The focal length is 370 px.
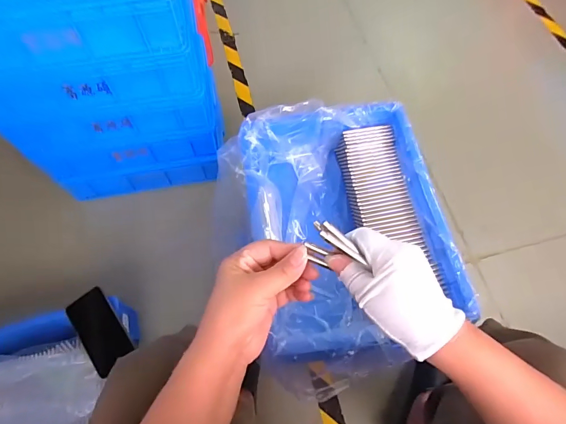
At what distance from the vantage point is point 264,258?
351 millimetres

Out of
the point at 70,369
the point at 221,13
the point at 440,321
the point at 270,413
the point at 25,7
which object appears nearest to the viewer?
the point at 440,321

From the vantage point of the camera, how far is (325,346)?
50.2 centimetres

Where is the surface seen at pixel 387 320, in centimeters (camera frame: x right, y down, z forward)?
(8.6, 8.9, 30.3)

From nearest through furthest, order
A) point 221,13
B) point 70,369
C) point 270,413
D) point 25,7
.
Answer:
point 25,7, point 70,369, point 270,413, point 221,13

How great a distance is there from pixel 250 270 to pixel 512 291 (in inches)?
28.80

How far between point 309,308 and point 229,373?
1.062 feet

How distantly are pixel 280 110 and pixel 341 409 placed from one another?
1.961 ft

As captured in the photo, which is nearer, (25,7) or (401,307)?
(401,307)

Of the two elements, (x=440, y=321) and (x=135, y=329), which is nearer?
(x=440, y=321)

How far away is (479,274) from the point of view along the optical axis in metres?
0.861

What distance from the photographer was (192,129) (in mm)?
797

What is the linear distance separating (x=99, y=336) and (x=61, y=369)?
0.080 metres

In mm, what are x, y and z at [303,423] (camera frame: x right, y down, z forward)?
(40, 421, 736)

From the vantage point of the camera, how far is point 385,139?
70.2 centimetres

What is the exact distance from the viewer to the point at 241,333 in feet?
1.035

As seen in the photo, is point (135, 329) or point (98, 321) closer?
point (98, 321)

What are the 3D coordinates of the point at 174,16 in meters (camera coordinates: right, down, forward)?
(-0.165, -0.300, 0.566)

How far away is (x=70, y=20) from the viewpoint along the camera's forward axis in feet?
1.794

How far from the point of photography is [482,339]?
30.1 centimetres

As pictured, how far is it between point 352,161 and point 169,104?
37.1 cm

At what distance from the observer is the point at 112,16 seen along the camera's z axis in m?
0.552

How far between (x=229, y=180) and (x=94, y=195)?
443 millimetres
